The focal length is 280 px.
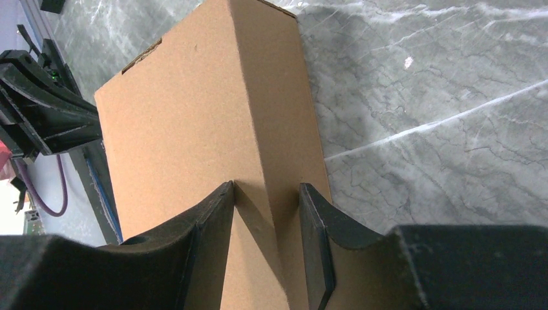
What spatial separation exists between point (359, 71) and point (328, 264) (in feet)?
0.408

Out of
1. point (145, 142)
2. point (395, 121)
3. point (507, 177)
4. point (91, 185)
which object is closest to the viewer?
point (507, 177)

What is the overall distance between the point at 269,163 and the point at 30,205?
87.9cm

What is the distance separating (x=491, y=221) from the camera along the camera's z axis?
5.05 inches

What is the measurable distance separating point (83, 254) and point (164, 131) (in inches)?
5.71

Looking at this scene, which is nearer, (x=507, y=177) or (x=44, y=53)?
(x=507, y=177)

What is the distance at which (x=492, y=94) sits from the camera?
0.401 feet

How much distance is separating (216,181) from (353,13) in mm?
120

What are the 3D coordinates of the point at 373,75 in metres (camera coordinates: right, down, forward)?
(0.052, -0.043, 0.154)

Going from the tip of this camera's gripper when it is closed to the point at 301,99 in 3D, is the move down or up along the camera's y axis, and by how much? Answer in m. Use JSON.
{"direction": "up", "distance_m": 0.051}

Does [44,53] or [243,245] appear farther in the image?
[44,53]

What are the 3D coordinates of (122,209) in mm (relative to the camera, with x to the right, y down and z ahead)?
(-127, 45, 226)

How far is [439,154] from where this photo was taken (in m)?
0.138

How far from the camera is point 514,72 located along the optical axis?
0.384ft

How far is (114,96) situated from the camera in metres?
0.210

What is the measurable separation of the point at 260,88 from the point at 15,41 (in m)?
0.805

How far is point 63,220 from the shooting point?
0.586 meters

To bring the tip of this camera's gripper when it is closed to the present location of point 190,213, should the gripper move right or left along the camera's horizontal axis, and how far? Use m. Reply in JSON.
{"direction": "left", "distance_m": 0.025}

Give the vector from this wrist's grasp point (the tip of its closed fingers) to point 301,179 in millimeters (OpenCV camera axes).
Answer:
(18, -5, 1)

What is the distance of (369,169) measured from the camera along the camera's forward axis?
162mm

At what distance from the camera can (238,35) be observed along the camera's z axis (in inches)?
5.11

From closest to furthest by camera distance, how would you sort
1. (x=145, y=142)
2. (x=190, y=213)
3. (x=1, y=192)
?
1. (x=190, y=213)
2. (x=145, y=142)
3. (x=1, y=192)

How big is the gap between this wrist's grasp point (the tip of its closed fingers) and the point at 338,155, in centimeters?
5.1

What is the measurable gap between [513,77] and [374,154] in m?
0.069

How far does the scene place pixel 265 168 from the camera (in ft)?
0.427

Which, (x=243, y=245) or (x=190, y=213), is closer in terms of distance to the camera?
(x=190, y=213)

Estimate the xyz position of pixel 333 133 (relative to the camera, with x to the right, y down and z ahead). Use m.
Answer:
(0.033, -0.013, 0.173)
